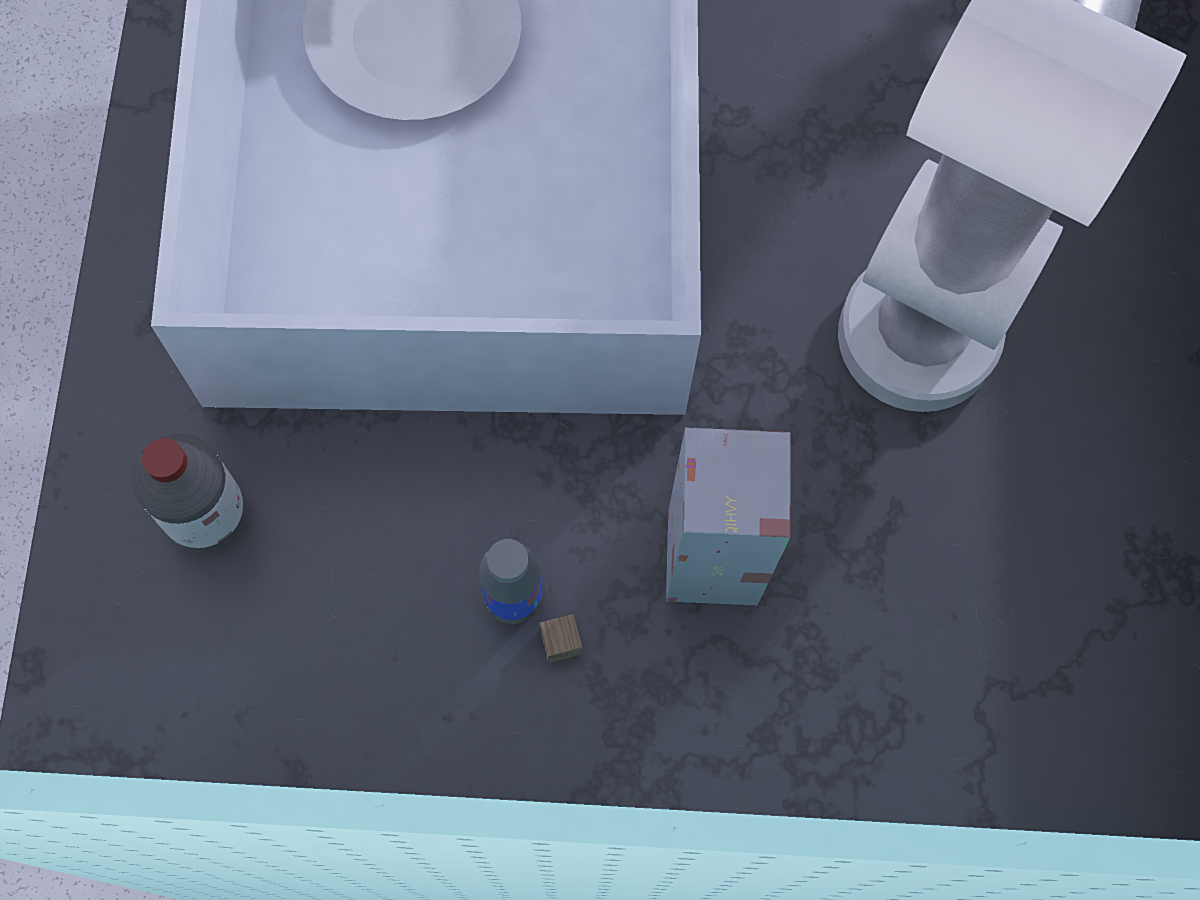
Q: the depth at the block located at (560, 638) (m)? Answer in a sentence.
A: The range from the camera to the block located at (560, 638) is 1.23 metres.
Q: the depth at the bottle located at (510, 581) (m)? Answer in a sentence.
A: The range from the camera to the bottle located at (510, 581) is 1.17 metres.
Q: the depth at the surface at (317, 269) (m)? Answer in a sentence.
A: The range from the camera to the surface at (317, 269) is 1.36 metres.
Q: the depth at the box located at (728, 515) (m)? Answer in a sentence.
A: The range from the camera to the box located at (728, 515) is 1.08 metres.
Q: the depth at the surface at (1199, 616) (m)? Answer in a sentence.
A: The range from the camera to the surface at (1199, 616) is 1.28 metres.
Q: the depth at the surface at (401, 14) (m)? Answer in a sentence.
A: The range from the camera to the surface at (401, 14) is 1.44 metres.
